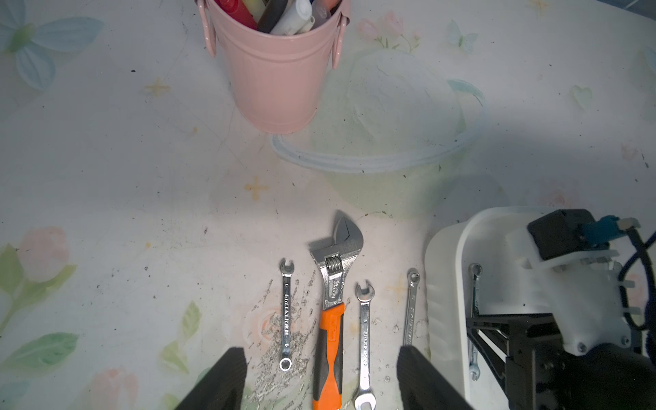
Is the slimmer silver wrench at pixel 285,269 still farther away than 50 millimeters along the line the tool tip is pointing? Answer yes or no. Yes
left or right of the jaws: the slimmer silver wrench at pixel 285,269 My answer: left.
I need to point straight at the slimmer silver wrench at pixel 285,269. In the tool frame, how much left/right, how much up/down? Go 36 millimeters left and 62 millimeters down.
